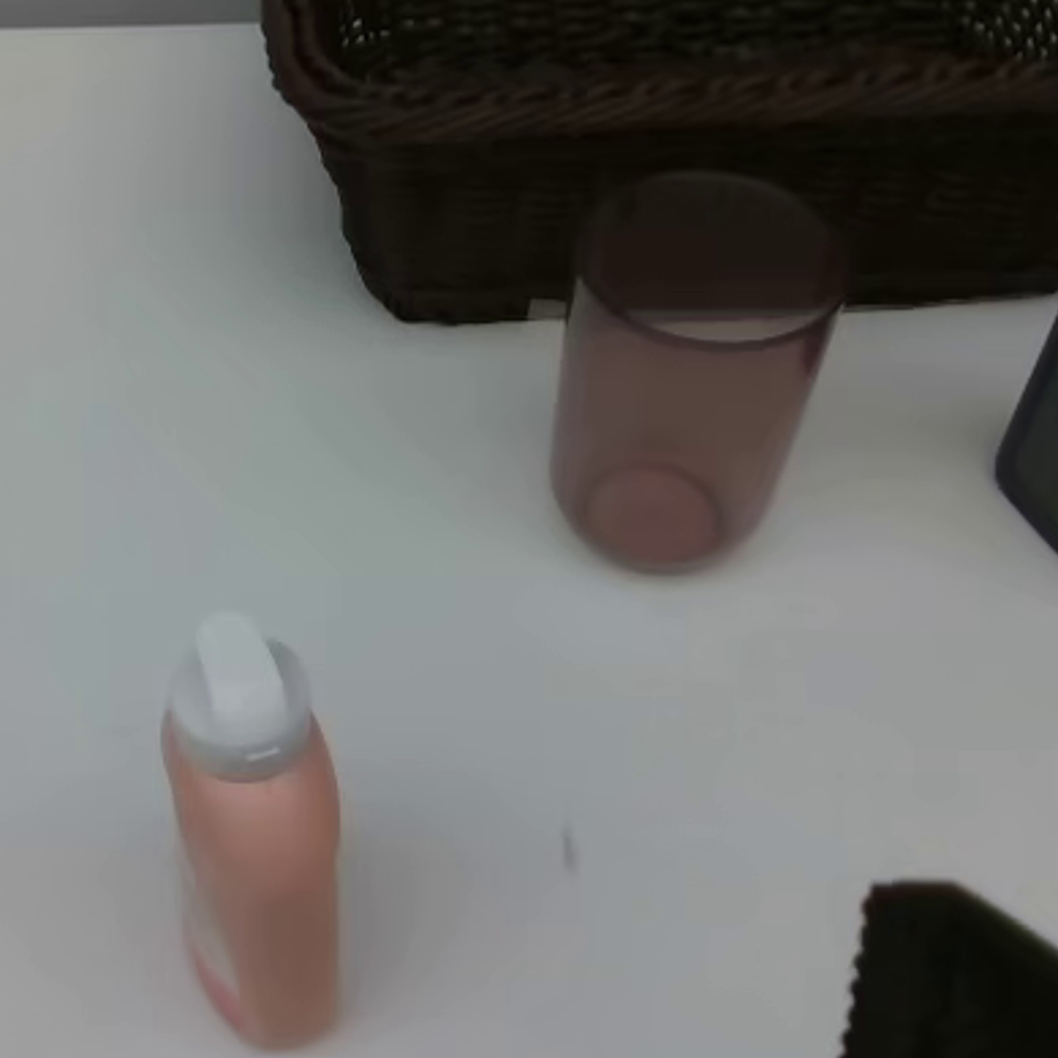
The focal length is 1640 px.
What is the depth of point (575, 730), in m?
0.439
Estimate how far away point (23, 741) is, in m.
0.440
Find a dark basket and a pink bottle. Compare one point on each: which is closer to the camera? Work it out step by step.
Dark basket: at (860, 91), depth ≈ 45.5 cm
Pink bottle: at (243, 743), depth ≈ 31.1 cm
Depths: 31.1 < 45.5
Closer: pink bottle
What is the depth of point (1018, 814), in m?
0.419
